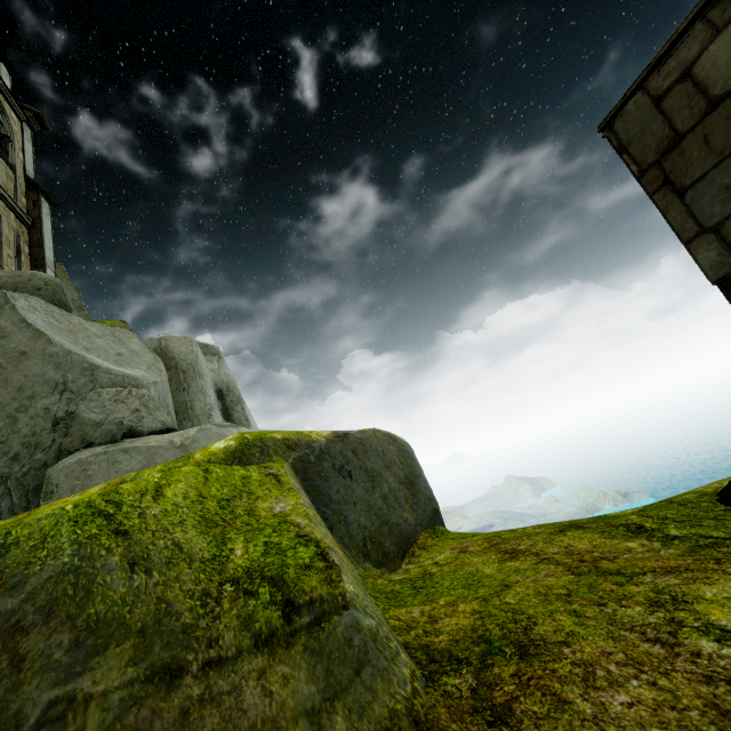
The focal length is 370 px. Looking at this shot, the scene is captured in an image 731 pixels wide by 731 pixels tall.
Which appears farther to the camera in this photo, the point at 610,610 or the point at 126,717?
the point at 610,610

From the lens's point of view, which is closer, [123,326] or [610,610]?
[610,610]

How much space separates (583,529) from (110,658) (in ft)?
8.41

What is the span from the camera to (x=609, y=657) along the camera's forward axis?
1.04 m

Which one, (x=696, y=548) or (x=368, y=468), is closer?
(x=696, y=548)

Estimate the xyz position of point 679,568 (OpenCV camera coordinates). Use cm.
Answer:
(129, 84, 151)

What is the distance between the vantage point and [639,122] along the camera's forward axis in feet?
11.3

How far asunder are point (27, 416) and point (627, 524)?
29.9 ft

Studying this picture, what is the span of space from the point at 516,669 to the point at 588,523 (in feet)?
6.16

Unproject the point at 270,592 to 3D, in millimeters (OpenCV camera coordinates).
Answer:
(-289, 688, 1109)

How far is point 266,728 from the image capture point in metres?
0.83

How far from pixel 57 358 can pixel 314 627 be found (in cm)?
877

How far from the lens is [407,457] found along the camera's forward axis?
12.0 feet

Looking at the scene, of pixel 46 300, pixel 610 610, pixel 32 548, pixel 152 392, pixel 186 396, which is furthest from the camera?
pixel 186 396

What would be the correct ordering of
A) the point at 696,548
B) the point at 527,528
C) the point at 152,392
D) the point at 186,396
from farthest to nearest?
the point at 186,396
the point at 152,392
the point at 527,528
the point at 696,548

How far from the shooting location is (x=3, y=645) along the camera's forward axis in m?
0.90

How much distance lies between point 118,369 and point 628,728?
9.64 metres

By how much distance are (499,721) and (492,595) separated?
2.16 ft

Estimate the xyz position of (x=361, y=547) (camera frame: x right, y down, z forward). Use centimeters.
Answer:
(-3, 122, 246)

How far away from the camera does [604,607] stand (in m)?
1.31

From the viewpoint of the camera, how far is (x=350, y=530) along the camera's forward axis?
250 cm

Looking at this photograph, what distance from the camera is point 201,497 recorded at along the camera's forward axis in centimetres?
151

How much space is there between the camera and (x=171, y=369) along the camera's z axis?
12.3 meters
